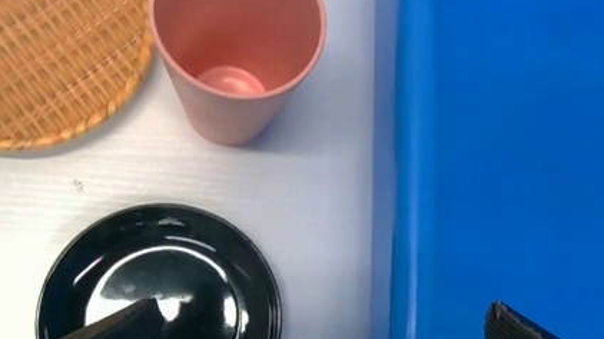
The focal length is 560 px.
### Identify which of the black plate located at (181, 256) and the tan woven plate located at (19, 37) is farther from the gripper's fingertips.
tan woven plate

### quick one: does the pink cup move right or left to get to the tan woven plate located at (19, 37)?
left

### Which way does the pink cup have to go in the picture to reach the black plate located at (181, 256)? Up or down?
down

